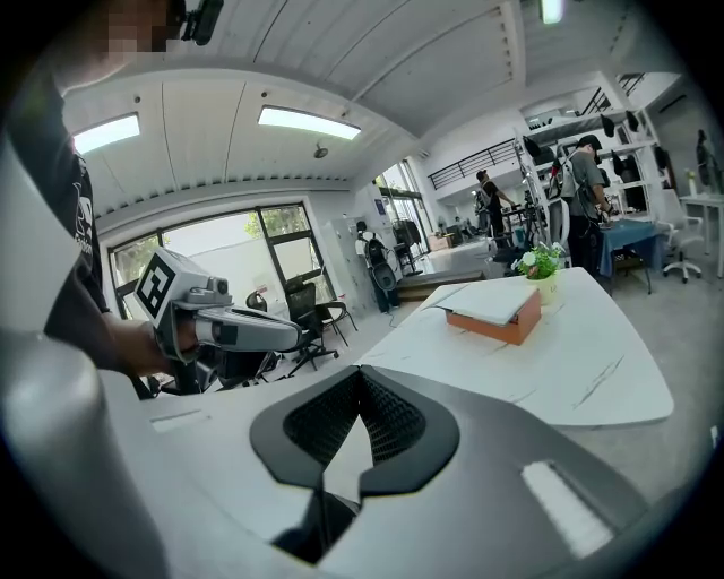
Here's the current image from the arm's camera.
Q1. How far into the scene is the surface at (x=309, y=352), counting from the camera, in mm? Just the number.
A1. 1991

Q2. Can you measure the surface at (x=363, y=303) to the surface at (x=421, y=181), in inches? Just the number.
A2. 192.8

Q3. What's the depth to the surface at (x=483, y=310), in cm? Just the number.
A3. 35.0

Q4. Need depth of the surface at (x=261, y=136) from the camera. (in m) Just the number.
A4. 1.522

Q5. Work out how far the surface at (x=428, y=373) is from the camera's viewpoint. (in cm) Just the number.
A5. 35.5

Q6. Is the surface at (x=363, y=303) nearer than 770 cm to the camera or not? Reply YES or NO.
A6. YES

